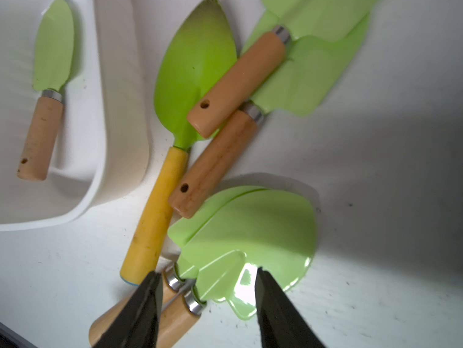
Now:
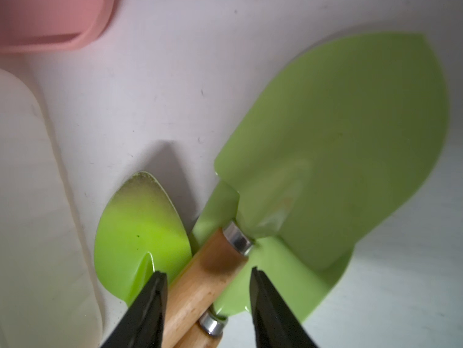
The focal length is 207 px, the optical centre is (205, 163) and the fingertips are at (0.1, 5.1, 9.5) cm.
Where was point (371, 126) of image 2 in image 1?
out of view
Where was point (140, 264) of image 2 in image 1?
[190, 95]
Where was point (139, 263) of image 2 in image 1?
[190, 95]
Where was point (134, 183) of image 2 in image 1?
[201, 8]
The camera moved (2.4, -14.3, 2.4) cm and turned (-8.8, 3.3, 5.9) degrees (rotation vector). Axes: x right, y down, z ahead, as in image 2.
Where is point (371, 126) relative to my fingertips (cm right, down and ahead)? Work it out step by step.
Same point in image 1: out of view, so can't triangulate
Depth ≈ 9.1 cm
Right of the camera ≈ 7.4 cm
Down from the camera ≈ -1.5 cm
From the fingertips = (right, down, depth) - fingertips = (7.4, -1.5, 9.1) - (0.1, 5.1, 9.5) = (7.3, -6.6, -0.4) cm
If I closed now, would that point be between the fingertips? no
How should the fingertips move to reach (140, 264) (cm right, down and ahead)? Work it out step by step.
Same point in image 1: (190, 95)
Lens distortion: small
Without the rotation = (190, 95) rotated by (8.8, -3.3, -5.9) degrees = (167, 60)
Shift in y = 60 - 264 = -204 px
Pixels from centre = 60 - 163 = -103 px
Depth = (focal length × move down - pixels from centre × move ahead) / shift = (207 × (-14.3) - (-103) × 2.4) / (-204) = (-2960.1 - (-247.2)) / (-204) = -2712.9 / (-204) = 13.3 cm
Right of the camera ≈ -4.2 cm
Down from the camera ≈ 6.0 cm
From the fingertips = (right, down, depth) - fingertips = (-4.2, 6.0, 13.3) - (0.1, 5.1, 9.5) = (-4.3, 0.9, 3.8) cm
If I closed now, would that point be between the fingertips? no
